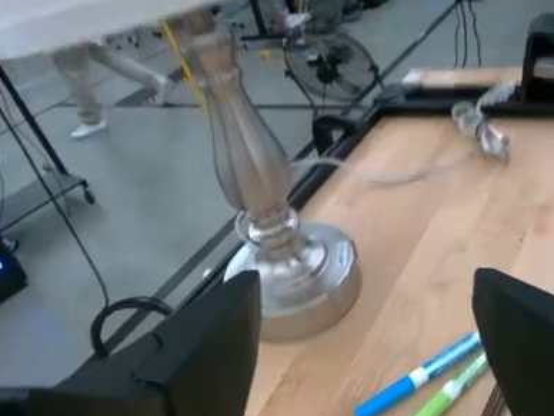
How far apart are pixel (499, 295) and pixel (316, 326) in real space, point to point?
Options: 14.6 cm | 21.5 cm | 31.6 cm | 9.9 cm
31.6 cm
Give me the direct distance from pixel (333, 369) to pixel (177, 159).
Options: 129.7 cm | 281.5 cm
281.5 cm
Camera-to-pixel (333, 12) range?
Options: 163.0 cm | 95.3 cm | 476.8 cm | 278.8 cm
476.8 cm
